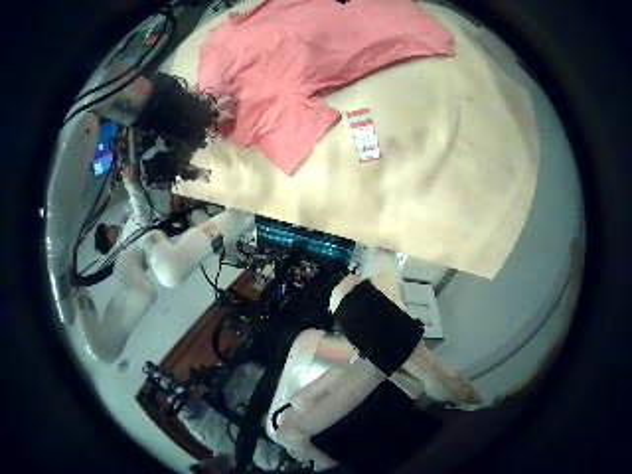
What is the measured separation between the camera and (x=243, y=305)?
25.4cm

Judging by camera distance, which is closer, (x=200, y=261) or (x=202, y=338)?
(x=200, y=261)

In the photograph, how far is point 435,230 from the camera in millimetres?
248

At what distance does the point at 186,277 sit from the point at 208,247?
95 millimetres

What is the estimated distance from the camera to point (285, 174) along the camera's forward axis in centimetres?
31.5

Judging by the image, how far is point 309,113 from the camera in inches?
8.93

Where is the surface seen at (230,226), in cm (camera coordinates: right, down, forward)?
(-23.6, -2.0, 40.1)

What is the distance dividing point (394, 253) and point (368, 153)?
0.734ft

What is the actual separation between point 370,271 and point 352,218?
11.6 centimetres

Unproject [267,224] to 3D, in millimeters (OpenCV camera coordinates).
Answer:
(-140, -29, 465)

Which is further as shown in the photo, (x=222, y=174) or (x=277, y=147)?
(x=222, y=174)

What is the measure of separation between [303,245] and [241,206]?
8.62 inches

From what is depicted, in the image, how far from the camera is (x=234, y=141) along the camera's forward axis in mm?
298

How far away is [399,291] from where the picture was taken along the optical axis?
23.4 centimetres

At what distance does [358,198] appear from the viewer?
0.930 feet

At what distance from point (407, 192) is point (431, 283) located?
1.247 m

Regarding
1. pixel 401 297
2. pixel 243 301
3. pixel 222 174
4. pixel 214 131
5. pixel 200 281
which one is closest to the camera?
pixel 401 297

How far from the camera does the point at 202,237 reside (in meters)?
0.330

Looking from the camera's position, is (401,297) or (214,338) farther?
(214,338)

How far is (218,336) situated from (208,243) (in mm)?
490

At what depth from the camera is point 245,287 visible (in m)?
1.647

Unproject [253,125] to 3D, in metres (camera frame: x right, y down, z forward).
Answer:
(-0.121, -0.227, 0.258)

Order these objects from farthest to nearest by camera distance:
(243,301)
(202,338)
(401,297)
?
(202,338)
(243,301)
(401,297)
